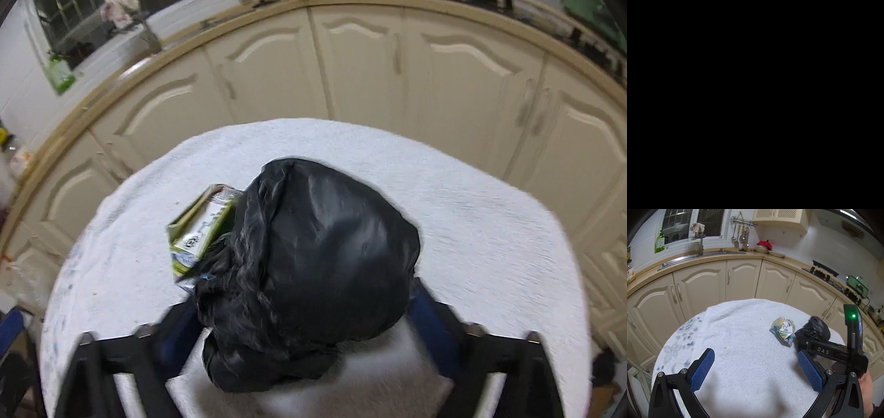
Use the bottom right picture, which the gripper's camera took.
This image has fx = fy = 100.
Prompt: What is the depth value of point <782, 243>, in centimeters? No need to be exact. Format: JSON
Response: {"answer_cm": 119}

Prompt: Tell me how far into the scene point <776, 400> sits, measured from the camera. Report lengths in centimeters. No need to be exact. Format: JSON
Response: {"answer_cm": 15}

Prompt: Quick one: point <716, 261> nearer the lens than the crumpled wrapper located at <783, 330>? Format: JSON
Response: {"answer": false}

Prompt: How far back from the lens is point <726, 270>, in centimeters? No need to be exact. Format: JSON
Response: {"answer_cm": 76}

Prompt: Figure out whether point <764, 352> or point <759, 241> is nearer the camera. Format: JSON
Response: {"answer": "point <764, 352>"}

